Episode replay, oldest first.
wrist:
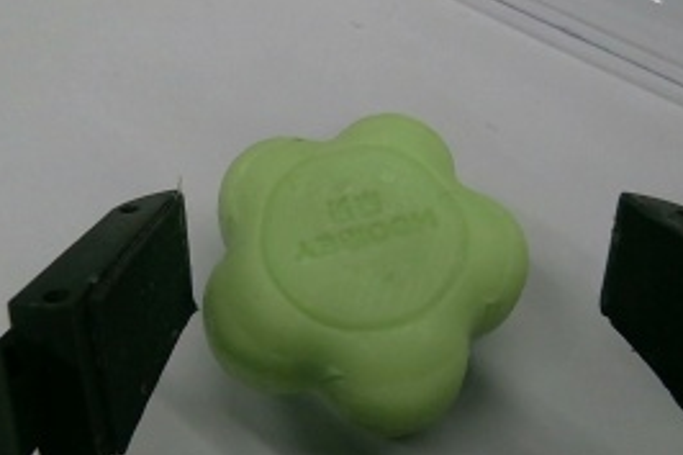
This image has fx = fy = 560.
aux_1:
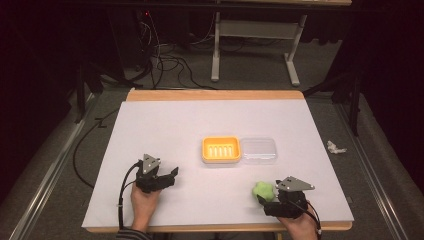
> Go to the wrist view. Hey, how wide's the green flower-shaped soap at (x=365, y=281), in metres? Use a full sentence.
To fit around the green flower-shaped soap at (x=365, y=281), the fingers should spread 0.061 m.
